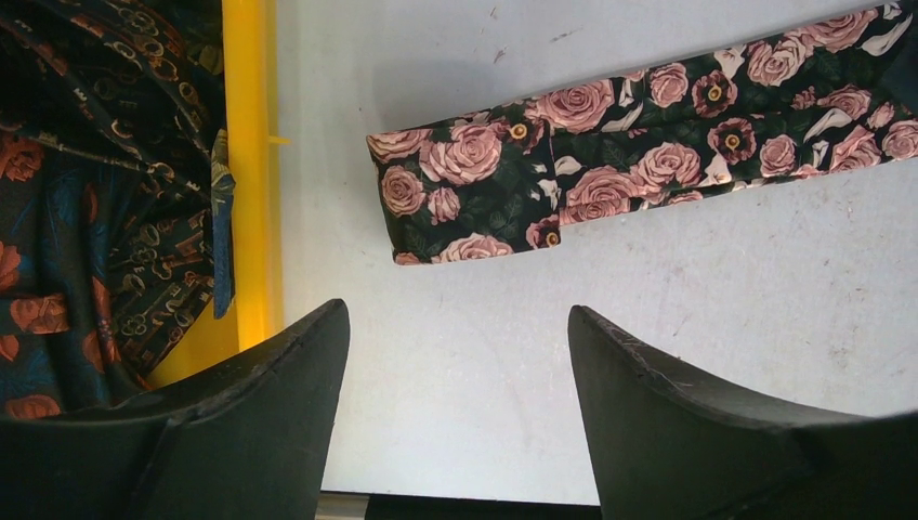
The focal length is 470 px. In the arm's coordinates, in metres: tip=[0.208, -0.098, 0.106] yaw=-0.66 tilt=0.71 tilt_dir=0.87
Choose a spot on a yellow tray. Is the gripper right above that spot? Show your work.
Yellow tray: at (221, 338)
Where the gripper would land: (451, 262)
Error right in the image ≈ -0.122 m
Error up in the image ≈ -0.038 m
Image right, in the arm's axes = (cos(yaw), sin(yaw)) = (cos(-0.66), sin(-0.66)) = (0.790, -0.613)
Image up, in the arm's axes = (-sin(yaw), cos(yaw)) = (0.613, 0.790)
Move = error right × image right + error up × image up = -0.122 × (0.790, -0.613) + (-0.038) × (0.613, 0.790) = (-0.120, 0.045) m
New position = tip + move = (0.208, -0.098) + (-0.120, 0.045) = (0.088, -0.053) m
Length of the move = √((-0.120)² + 0.045²) = 0.128 m
Lined up (within 0.02 m)? 0.128 ≥ 0.02, so no
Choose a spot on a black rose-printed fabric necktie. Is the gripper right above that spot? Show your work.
Black rose-printed fabric necktie: at (782, 108)
Where the gripper would land: (451, 262)
Error right in the image ≈ 0.168 m
Error up in the image ≈ 0.079 m
Image right, in the arm's axes = (cos(yaw), sin(yaw)) = (cos(-0.66), sin(-0.66)) = (0.790, -0.613)
Image up, in the arm's axes = (-sin(yaw), cos(yaw)) = (0.613, 0.790)
Move = error right × image right + error up × image up = 0.168 × (0.790, -0.613) + 0.079 × (0.613, 0.790) = (0.181, -0.041) m
New position = tip + move = (0.208, -0.098) + (0.181, -0.041) = (0.389, -0.139) m
Length of the move = √(0.181² + (-0.041)²) = 0.186 m
Lined up (within 0.02 m)? 0.186 ≥ 0.02, so no
